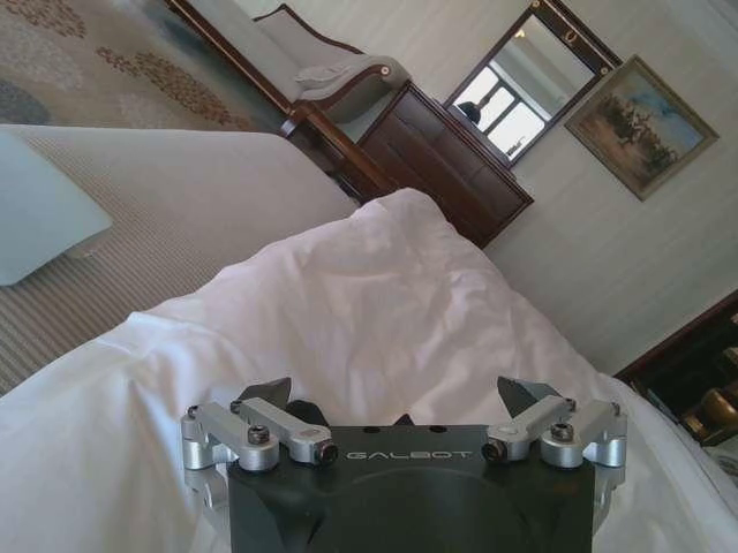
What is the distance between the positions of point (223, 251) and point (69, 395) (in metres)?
0.59

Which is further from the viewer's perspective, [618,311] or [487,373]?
[618,311]

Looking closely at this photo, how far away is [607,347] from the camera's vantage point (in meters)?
3.63

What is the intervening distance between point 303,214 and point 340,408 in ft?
2.77

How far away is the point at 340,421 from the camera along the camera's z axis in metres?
0.46

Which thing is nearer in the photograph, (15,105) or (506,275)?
(15,105)

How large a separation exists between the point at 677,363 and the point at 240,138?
11.644 feet

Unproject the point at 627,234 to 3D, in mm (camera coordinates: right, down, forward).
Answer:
(1910, -366, 3366)

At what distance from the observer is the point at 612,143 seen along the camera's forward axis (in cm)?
321.1

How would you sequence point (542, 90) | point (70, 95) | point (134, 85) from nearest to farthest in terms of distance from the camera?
point (70, 95)
point (134, 85)
point (542, 90)

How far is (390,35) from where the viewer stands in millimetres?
3328

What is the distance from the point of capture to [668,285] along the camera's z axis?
11.167 feet

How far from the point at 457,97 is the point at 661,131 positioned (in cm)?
142.9

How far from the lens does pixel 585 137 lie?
3.24 metres

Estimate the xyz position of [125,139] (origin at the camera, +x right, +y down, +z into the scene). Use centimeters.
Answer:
(-48.0, -28.1, 88.0)

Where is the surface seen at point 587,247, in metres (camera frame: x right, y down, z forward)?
(1.650, -0.279, 3.458)

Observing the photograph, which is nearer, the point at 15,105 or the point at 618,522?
the point at 618,522

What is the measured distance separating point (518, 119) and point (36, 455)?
3542 mm

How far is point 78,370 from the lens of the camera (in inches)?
11.99

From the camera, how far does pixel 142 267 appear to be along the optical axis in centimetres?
65.5

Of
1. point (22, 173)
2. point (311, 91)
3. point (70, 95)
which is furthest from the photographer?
point (311, 91)

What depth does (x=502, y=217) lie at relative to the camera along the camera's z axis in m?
3.07

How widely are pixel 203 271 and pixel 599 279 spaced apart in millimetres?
3423
